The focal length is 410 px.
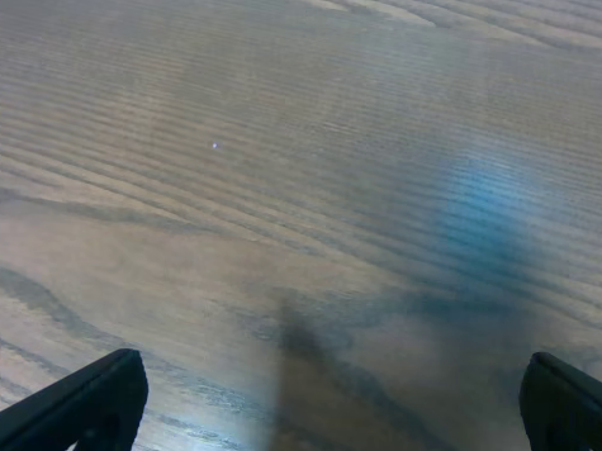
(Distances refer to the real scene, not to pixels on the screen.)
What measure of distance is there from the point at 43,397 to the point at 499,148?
227 millimetres

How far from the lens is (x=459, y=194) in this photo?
0.694 ft

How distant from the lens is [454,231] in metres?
0.203

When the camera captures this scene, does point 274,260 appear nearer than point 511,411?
No

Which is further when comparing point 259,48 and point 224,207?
point 259,48

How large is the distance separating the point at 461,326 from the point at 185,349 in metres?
0.125

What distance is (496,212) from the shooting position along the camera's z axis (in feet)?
0.673

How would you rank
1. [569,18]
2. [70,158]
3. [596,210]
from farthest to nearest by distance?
[569,18] → [70,158] → [596,210]

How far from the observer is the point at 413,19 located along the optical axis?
0.901 feet

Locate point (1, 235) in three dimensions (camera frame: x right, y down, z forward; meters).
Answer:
(-0.156, 0.005, 0.225)

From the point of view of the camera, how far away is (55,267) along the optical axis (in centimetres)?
21.3

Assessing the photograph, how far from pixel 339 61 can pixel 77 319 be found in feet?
0.679

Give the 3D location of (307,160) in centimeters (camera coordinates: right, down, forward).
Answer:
(0.4, -3.6, 22.9)

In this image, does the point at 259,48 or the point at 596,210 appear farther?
the point at 259,48

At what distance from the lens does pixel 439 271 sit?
0.194 meters

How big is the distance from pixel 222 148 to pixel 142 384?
0.526 ft

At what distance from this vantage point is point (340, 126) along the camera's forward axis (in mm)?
239

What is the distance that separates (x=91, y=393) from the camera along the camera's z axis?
78 mm

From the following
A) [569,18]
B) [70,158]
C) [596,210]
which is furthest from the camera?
[569,18]

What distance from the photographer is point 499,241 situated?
0.198 meters

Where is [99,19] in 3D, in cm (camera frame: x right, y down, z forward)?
(-14.2, -14.6, 29.9)

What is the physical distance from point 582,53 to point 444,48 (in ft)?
0.288

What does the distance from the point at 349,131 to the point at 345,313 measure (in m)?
0.106
